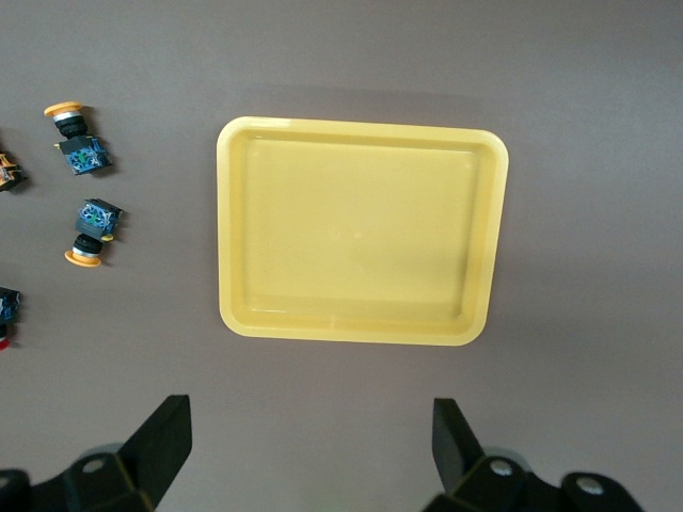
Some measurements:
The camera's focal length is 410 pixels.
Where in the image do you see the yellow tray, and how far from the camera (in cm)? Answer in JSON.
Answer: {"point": [363, 230], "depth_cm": 51.8}
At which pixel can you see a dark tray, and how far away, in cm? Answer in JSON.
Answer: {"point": null, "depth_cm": null}
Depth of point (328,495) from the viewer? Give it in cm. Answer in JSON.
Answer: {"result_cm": 61.3}
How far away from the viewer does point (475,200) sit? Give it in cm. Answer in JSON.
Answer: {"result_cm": 51.0}
